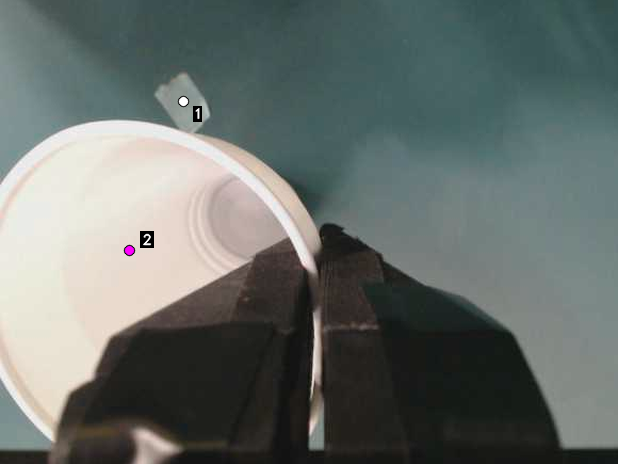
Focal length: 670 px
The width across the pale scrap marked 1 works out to 0.016 m.
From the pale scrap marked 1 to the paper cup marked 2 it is 0.058 m.
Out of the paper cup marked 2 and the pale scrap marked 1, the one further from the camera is the pale scrap.
